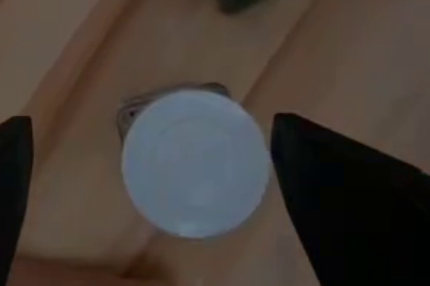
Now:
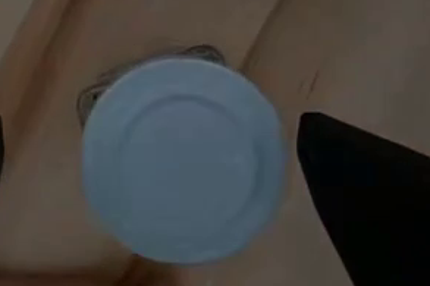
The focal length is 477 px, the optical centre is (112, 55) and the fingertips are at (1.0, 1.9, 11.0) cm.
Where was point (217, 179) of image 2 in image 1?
[220, 177]
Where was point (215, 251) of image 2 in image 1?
[215, 228]
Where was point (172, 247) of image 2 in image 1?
[184, 222]
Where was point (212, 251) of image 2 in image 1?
[213, 228]
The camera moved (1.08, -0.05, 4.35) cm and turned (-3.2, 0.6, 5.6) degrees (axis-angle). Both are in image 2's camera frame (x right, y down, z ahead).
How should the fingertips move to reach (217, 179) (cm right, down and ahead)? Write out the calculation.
In image 1: (220, 177)
Lens distortion: small
Without the rotation = (220, 177) rotated by (3.2, -0.6, -5.6) degrees = (223, 138)
Disparity in y = 138 - 179 = -41 px
Pixels from centre = 138 - 55 = 83 px
Depth = (focal length · move down - pixels from centre · move ahead) / disparity = (477 · (-0.05) - 83 · 4.35) / (-41) = (-23.85 - 361.05) / (-41) = -384.9 / (-41) = 9.4 cm
Right of the camera = (x - centre x) · depth / focal length = (217 - 112) · 9.4 / 477 = 2.1 cm
Down from the camera = (y - centre y) · depth / focal length = (179 - 55) · 9.4 / 477 = 2.4 cm
Offset = (right, down, depth) - fingertips = (2.1, 2.4, 9.4) - (1.0, 1.9, 11.0) = (1.1, 0.5, -1.6) cm
Would closing now pinch that exact spot? yes
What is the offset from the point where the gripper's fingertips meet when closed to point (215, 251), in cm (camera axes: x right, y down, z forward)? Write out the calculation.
In image 1: (215, 228)
Lens distortion: small
Without the rotation = (215, 228) rotated by (3.2, -0.6, -5.6) degrees = (223, 188)
Disparity in y = 188 - 251 = -63 px
Pixels from centre = 188 - 55 = 133 px
Depth = (focal length · move down - pixels from centre · move ahead) / disparity = (477 · (-0.05) - 133 · 4.35) / (-63) = (-23.85 - 578.55) / (-63) = -602.4 / (-63) = 9.6 cm
Right of the camera = (x - centre x) · depth / focal length = (215 - 112) · 9.6 / 477 = 2.1 cm
Down from the camera = (y - centre y) · depth / focal length = (251 - 55) · 9.6 / 477 = 3.9 cm
Offset = (right, down, depth) - fingertips = (2.1, 3.9, 9.6) - (1.0, 1.9, 11.0) = (1.1, 2.0, -1.4) cm
Would closing now pinch that exact spot? maybe
